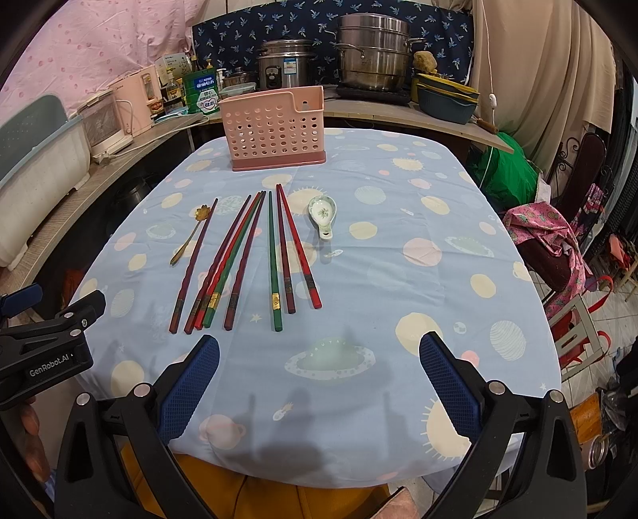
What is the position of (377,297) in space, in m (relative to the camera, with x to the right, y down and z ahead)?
(0.056, 0.029, 0.241)

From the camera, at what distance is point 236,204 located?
361 mm

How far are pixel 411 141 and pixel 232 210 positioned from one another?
47.5 centimetres

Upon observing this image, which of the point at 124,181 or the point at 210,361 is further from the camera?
the point at 124,181

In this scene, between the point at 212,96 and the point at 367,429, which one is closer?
the point at 367,429

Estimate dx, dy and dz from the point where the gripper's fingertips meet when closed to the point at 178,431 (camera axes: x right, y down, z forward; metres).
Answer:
(-0.051, 0.021, -0.067)

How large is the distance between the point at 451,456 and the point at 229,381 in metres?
0.199

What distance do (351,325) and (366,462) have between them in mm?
124

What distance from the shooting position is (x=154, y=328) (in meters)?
0.221

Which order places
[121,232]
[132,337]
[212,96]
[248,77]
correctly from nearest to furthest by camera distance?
1. [132,337]
2. [121,232]
3. [212,96]
4. [248,77]

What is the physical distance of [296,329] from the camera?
0.222 m

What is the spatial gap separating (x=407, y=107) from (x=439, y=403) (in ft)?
3.078

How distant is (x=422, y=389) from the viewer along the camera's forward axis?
6.97 inches

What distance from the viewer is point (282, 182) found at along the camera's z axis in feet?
1.287

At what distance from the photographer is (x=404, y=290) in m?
0.245

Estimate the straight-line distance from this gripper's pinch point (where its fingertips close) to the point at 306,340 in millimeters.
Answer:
90

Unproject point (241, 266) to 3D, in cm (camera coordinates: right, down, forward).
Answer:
(-9.0, -0.3, 27.2)

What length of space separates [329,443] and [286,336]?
0.337ft

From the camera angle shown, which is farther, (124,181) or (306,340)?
(124,181)

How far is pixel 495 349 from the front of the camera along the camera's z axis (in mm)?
191

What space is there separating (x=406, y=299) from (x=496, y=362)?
11.7cm

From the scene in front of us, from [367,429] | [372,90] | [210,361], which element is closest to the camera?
[210,361]

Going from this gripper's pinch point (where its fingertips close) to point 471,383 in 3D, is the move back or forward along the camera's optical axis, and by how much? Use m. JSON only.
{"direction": "back", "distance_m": 0.061}

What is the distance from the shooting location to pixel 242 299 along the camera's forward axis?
0.807 feet

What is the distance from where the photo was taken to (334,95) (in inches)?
31.84

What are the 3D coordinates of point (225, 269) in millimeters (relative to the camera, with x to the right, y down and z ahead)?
(-108, 2, 267)

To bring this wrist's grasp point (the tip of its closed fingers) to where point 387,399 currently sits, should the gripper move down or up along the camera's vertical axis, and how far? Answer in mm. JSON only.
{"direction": "down", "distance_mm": 69}
